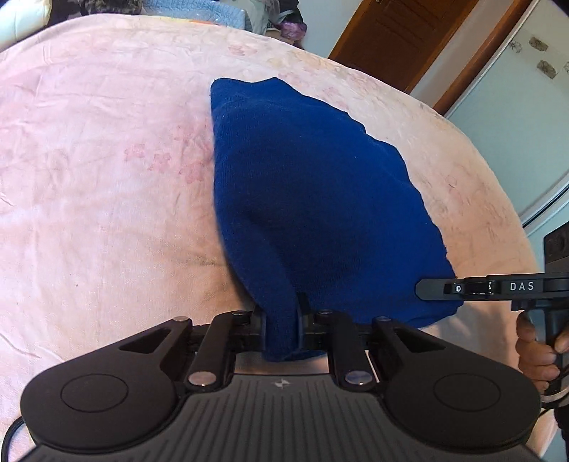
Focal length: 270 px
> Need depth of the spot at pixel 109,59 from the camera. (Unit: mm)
About 221 millimetres
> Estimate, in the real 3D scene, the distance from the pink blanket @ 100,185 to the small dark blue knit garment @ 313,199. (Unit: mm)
About 152 millimetres
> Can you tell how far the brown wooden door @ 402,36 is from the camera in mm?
About 1518 millimetres
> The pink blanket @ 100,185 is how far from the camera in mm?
About 152 millimetres
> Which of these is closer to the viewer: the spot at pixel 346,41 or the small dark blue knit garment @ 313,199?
The small dark blue knit garment @ 313,199
